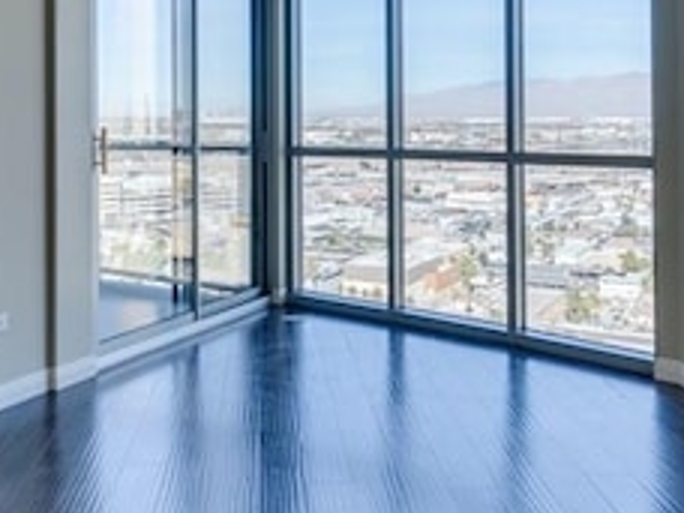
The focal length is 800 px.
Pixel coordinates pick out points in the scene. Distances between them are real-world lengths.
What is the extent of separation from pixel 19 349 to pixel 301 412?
1317 millimetres

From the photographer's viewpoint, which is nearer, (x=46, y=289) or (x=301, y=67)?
(x=46, y=289)

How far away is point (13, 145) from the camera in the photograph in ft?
11.4

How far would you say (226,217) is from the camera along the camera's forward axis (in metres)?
5.24

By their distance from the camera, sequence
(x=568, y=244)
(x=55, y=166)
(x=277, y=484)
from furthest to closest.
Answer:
1. (x=568, y=244)
2. (x=55, y=166)
3. (x=277, y=484)

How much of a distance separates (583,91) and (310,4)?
193cm

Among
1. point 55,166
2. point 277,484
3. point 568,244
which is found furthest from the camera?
point 568,244

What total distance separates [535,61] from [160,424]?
2.71m

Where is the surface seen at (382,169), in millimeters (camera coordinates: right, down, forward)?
(238, -582, 5127)

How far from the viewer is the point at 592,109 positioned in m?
4.25

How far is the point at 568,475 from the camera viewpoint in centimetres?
311

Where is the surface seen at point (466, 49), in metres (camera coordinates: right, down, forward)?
(0.72, -1.24, 4.64)

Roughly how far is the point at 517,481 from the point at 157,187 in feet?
8.36

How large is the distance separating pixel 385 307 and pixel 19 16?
2.91 m

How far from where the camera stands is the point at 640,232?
4211 mm

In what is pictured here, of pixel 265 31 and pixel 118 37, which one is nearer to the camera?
pixel 118 37

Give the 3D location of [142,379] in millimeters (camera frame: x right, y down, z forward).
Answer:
(-1012, 582, 4079)

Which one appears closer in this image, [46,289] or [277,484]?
[277,484]

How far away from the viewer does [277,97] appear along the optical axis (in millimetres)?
5312

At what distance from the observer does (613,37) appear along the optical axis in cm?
410

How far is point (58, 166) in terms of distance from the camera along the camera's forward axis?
370 cm

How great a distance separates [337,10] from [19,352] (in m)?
2.89

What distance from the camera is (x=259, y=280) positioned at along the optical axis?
5.61 meters
